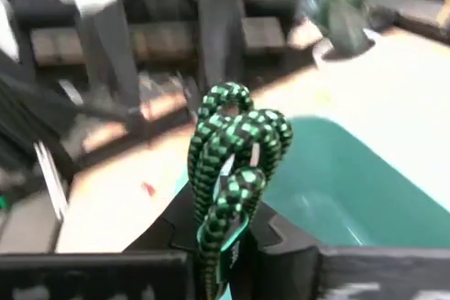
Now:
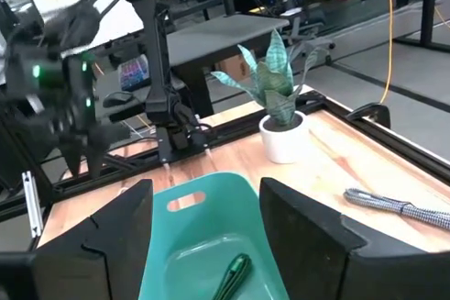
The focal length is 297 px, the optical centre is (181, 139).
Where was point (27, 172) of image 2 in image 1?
[41, 144]
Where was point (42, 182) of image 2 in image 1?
[59, 153]
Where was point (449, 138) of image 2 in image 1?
out of view
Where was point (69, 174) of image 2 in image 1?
[89, 141]
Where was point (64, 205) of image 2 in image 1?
[87, 176]
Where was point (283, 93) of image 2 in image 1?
[354, 4]
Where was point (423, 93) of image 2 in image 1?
out of view
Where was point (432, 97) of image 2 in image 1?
out of view
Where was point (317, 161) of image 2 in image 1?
[399, 95]
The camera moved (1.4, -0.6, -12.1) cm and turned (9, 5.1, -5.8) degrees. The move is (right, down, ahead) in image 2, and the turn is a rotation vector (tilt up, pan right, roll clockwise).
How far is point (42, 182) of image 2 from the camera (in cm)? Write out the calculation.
Match in image 1: (59, 153)
Lens distortion: small
With the camera's turn undone = (59, 153) rotated by (-9, -5.1, 5.8) degrees = (21, 187)
Parallax in x = 21 - 42 = -21 px
Pixels from centre = 21 - 181 = -160 px
Depth = (focal length × move right - pixels from centre × move ahead) / parallax = (297 × 1.4 - (-160) × (-12.1)) / (-21) = (415.8 - 1936) / (-21) = -1520.2 / (-21) = 72.4 cm
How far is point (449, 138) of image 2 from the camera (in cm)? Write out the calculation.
Match in image 1: out of view, so can't triangulate
Depth ≈ 167.7 cm
